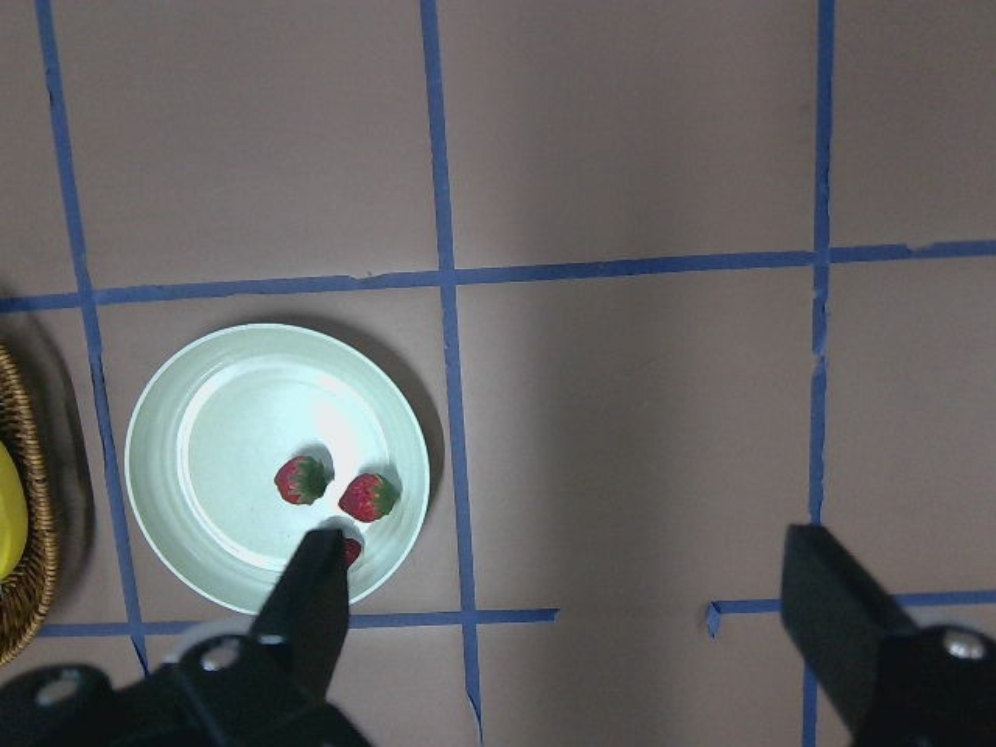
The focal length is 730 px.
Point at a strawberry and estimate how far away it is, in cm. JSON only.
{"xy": [368, 498], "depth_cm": 46.3}
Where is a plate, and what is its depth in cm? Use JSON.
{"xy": [251, 397], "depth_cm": 47.7}
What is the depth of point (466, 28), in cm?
43.9
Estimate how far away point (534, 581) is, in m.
0.503
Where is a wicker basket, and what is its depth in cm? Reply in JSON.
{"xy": [28, 587], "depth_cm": 49.1}
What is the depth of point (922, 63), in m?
0.438
